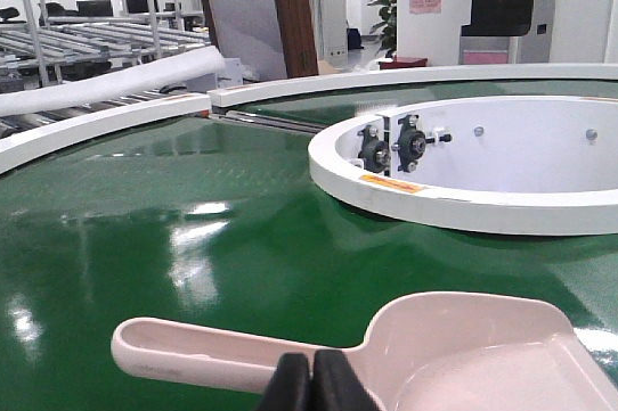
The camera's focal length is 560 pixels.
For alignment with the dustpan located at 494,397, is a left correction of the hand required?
No.

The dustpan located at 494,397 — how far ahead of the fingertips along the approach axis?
To be level with the dustpan located at 494,397, the gripper must still advance 18.6 centimetres.

